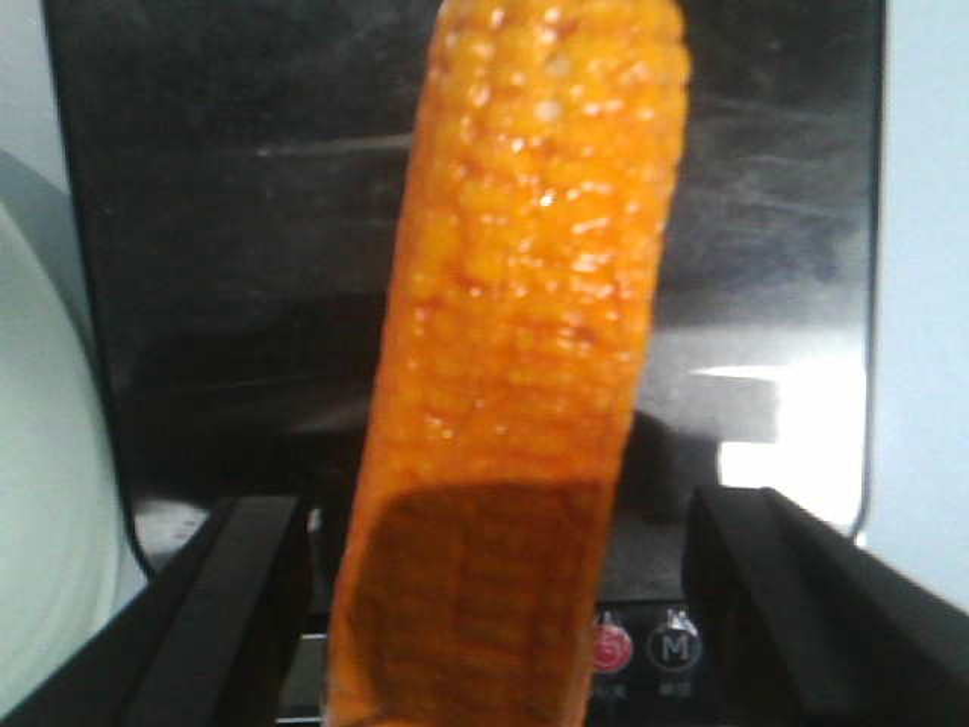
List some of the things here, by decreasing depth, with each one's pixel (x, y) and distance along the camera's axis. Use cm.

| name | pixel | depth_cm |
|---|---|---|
| white bowl | [62, 530] | 17.0 |
| black digital kitchen scale | [238, 168] | 12.8 |

